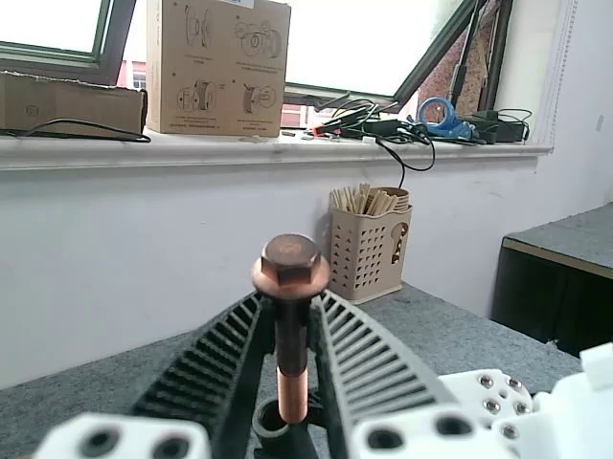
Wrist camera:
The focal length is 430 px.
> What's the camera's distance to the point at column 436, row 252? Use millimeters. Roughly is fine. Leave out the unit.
819
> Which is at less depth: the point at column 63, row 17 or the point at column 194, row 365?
point at column 194, row 365
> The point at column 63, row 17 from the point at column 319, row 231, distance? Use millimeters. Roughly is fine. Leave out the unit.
458
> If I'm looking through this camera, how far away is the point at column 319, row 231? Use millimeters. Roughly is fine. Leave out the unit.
662
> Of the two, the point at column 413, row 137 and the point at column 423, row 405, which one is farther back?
point at column 413, row 137
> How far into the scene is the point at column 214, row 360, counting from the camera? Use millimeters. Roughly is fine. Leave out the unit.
98
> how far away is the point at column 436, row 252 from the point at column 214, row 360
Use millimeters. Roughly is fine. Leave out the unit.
768
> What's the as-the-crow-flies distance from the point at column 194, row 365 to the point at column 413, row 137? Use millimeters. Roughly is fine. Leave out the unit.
624
